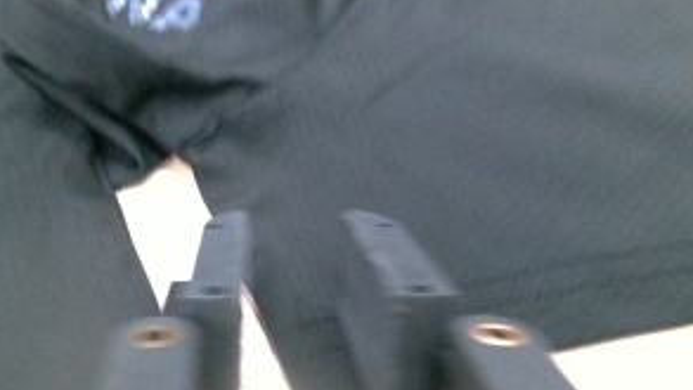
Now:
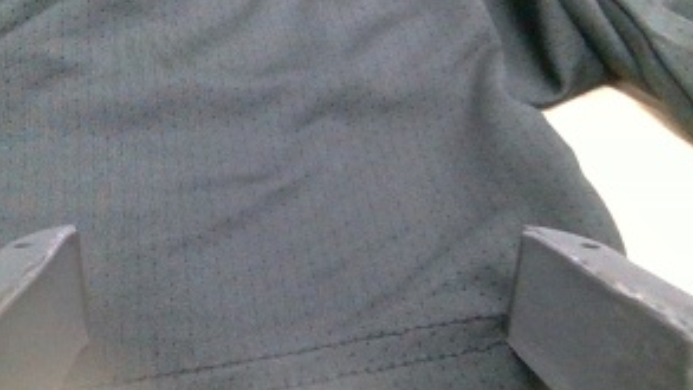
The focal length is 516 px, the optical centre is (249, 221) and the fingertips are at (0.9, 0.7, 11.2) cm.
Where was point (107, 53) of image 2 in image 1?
out of view
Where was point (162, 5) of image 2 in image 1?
out of view
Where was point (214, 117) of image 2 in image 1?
out of view
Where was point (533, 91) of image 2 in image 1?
[119, 171]
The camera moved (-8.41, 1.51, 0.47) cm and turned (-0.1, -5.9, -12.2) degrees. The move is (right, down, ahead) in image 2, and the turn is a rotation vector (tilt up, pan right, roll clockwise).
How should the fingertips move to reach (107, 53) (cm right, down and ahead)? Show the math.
Same point in image 1: out of view, so can't triangulate
Depth by eye ≈ 12.6 cm
Right of the camera = (x - centre x) * depth / focal length = (107 - 249) * 12.6 / 516 = -3.5 cm
Down from the camera = (y - centre y) * depth / focal length = (53 - 221) * 12.6 / 516 = -4.1 cm
From the fingertips = (right, down, depth) - fingertips = (-3.5, -4.1, 12.6) - (0.9, 0.7, 11.2) = (-4.4, -4.8, 1.4) cm
Between the fingers? no
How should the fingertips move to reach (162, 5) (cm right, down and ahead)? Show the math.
Same point in image 1: out of view, so can't triangulate
Depth by eye ≈ 13.5 cm
Right of the camera = (x - centre x) * depth / focal length = (162 - 249) * 13.5 / 516 = -2.3 cm
Down from the camera = (y - centre y) * depth / focal length = (5 - 221) * 13.5 / 516 = -5.7 cm
From the fingertips = (right, down, depth) - fingertips = (-2.3, -5.7, 13.5) - (0.9, 0.7, 11.2) = (-3.2, -6.4, 2.3) cm
Between the fingers? no
